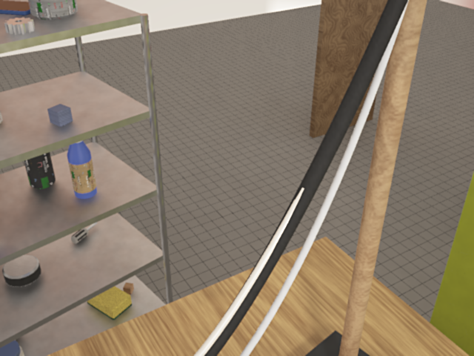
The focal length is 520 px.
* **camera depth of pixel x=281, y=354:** 57.6 cm
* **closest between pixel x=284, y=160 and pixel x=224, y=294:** Pixel x=224, y=294
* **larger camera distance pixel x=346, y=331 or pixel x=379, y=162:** Pixel x=346, y=331
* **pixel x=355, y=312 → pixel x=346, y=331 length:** 2.8 cm
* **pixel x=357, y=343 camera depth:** 49.1 cm
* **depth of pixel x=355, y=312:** 46.8 cm
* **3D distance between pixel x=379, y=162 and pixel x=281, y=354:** 28.8 cm
